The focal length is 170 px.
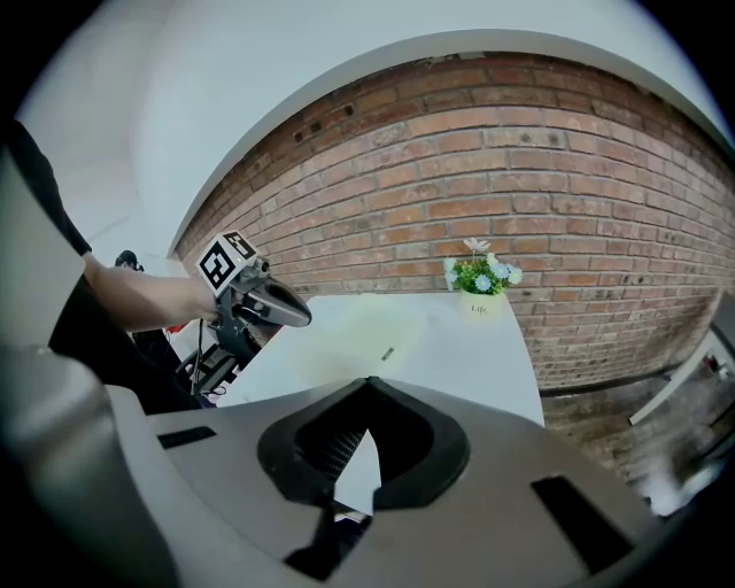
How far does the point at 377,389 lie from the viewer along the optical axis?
9.2 centimetres

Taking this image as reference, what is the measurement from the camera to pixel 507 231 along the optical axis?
0.41 m

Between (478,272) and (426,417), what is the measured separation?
405mm

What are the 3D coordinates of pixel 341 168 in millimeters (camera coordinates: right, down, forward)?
(-89, -395, 473)

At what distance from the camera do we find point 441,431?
0.05 meters

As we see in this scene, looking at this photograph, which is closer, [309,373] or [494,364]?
[494,364]

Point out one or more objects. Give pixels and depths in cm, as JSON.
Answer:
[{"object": "folder", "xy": [351, 326], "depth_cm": 56.9}]

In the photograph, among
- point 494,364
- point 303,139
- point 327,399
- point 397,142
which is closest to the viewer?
point 327,399

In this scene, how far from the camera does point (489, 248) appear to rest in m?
0.45

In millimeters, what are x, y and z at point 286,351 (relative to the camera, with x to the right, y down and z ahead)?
(-284, 196, 544)

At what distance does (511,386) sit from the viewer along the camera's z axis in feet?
0.87

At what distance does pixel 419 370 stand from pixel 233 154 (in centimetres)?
91.2

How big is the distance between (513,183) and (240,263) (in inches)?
24.42

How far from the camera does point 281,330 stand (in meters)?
0.67

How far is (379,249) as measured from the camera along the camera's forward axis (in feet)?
1.94

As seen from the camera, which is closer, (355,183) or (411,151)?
(411,151)

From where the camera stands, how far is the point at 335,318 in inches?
24.91

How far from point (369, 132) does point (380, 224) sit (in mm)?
279
